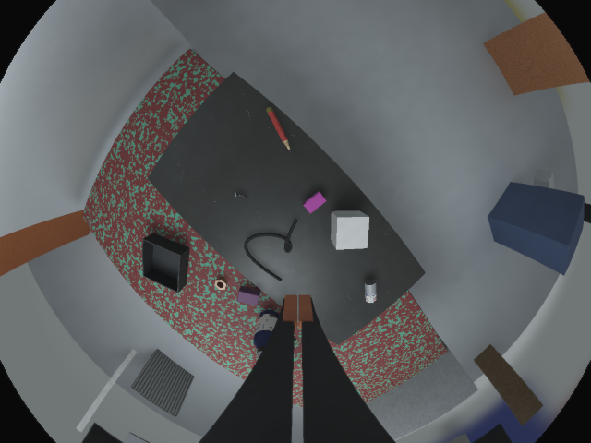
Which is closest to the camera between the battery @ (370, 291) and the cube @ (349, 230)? cube
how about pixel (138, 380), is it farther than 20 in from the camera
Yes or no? Yes
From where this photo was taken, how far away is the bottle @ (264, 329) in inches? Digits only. 15
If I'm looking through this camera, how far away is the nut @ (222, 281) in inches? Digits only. 16
